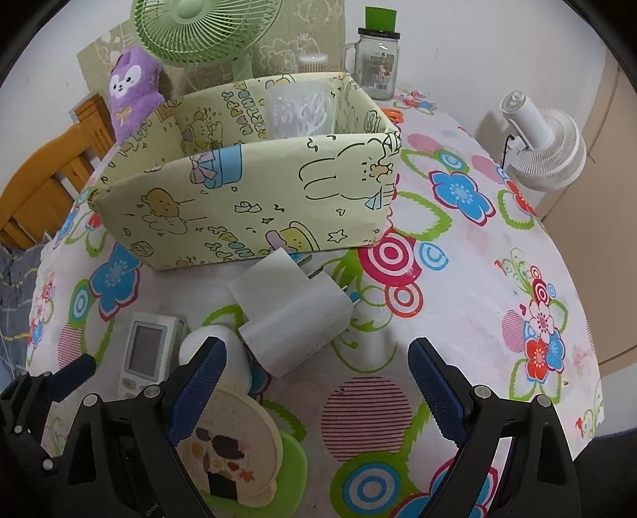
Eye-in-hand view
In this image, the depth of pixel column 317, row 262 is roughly 19 centimeters.
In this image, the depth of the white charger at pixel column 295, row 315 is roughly 12 centimeters.
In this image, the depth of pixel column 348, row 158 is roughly 11 centimeters.
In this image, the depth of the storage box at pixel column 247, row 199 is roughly 13 centimeters.
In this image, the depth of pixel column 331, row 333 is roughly 14 centimeters.
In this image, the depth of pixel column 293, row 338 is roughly 12 centimeters.
